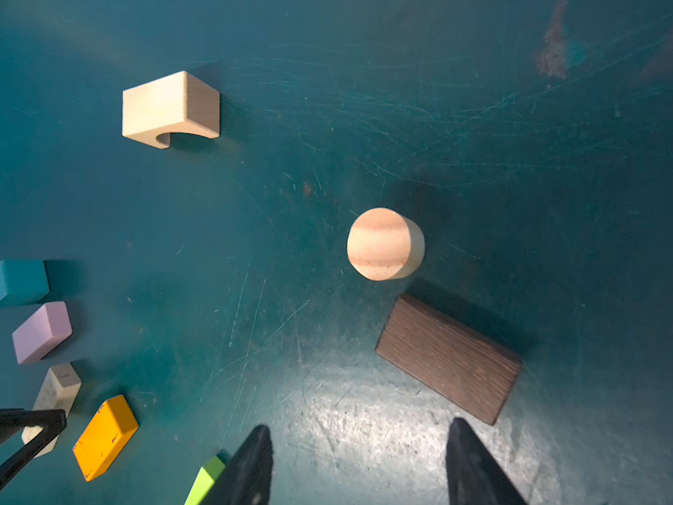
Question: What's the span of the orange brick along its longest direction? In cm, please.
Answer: 6.0 cm

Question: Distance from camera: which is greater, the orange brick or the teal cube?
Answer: The teal cube

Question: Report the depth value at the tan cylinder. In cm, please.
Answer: 14.8 cm

